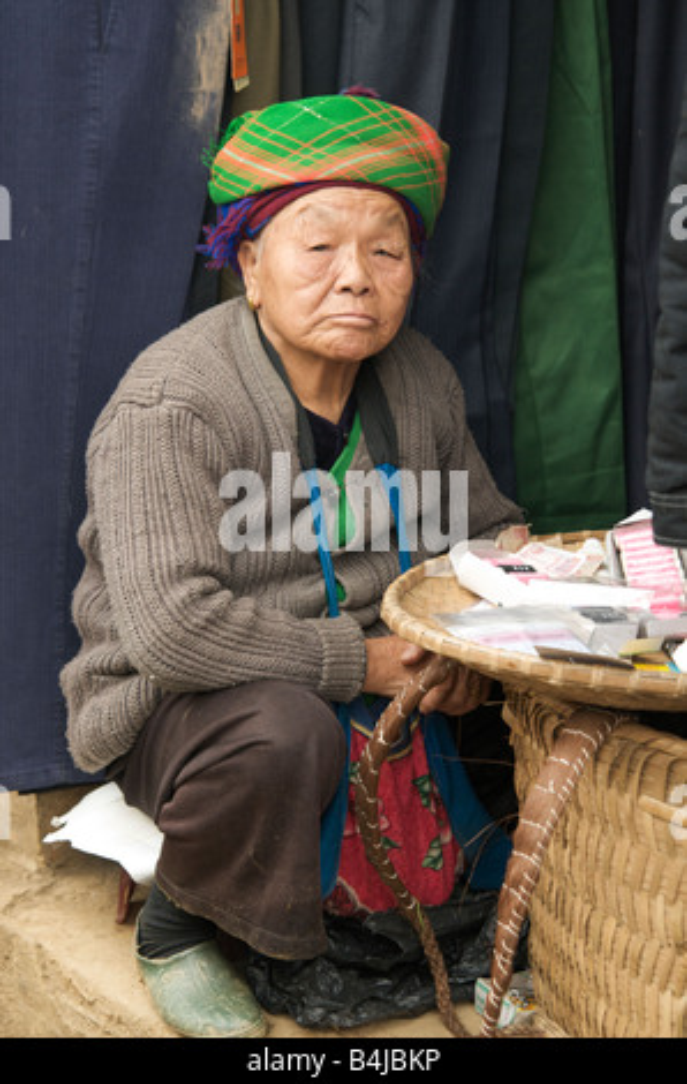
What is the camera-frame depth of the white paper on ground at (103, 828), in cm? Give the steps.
Edge pixels: (54, 816), (157, 863)
Real size across the line of sight: about 9.8 cm
Size in pixels = sqrt((157 - 54)^2 + (863 - 816)^2) = 113 px
Focal length: about 2370 px
Depth = focal length * real size / size in pixels = 2370 * 9.8 / 113 = 205.5 cm
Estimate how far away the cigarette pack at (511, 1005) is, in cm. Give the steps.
Edge pixels: (473, 999), (534, 999)
Real size across the line of sight: about 4.9 cm
Size in pixels = 534 - 473 = 61 px
Depth = focal length * real size / size in pixels = 2370 * 4.9 / 61 = 190.4 cm
